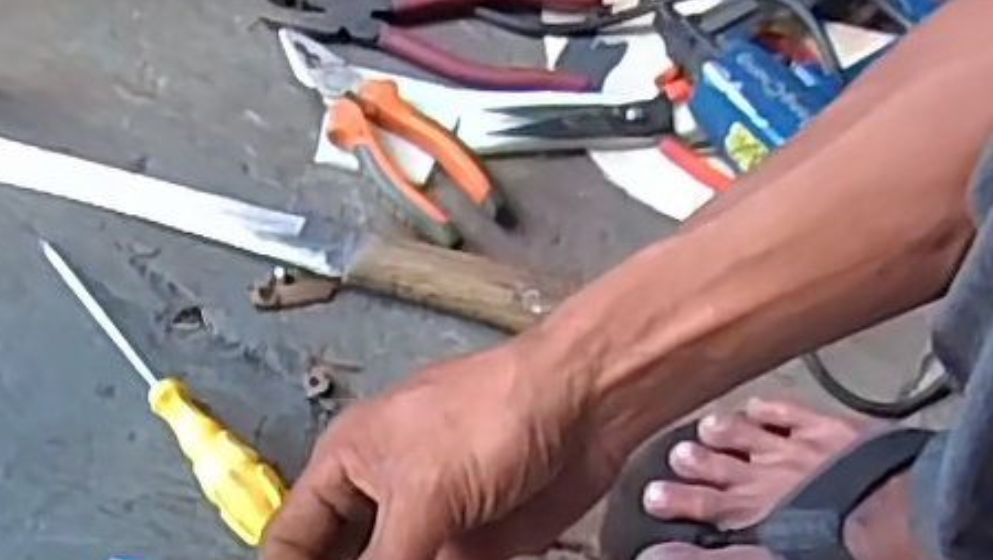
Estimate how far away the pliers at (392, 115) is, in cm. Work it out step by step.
Edges: (302, 36), (494, 221)
Real size across the view ≈ 15.1 cm
Size in pixels = √((494 − 302)² + (221 − 36)²) = 267 px
Focal length ≈ 1240 px
Distance from the camera = focal length × real size ÷ size in pixels = 1240 × 15.1 ÷ 267 = 70.1 cm
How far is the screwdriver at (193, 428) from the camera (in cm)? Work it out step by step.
Edges: (39, 244), (285, 494)
Real size across the view ≈ 18.2 cm
Size in pixels = √((285 − 39)² + (494 − 244)²) = 351 px
Distance from the camera = focal length × real size ÷ size in pixels = 1240 × 18.2 ÷ 351 = 64.3 cm
